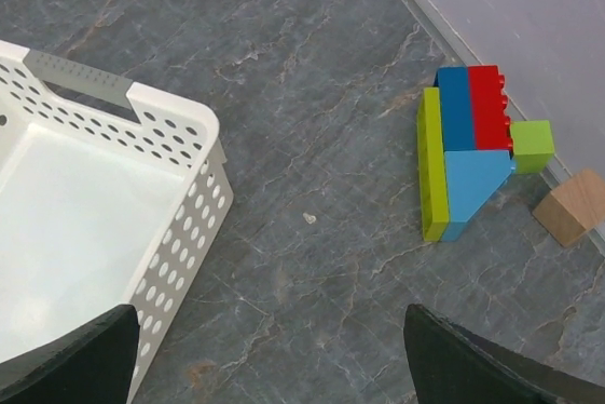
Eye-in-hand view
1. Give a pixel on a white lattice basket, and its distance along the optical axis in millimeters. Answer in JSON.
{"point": [135, 104], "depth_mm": 270}
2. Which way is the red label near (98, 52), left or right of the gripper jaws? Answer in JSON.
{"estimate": null}
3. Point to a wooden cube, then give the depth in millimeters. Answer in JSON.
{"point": [578, 205], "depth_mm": 269}
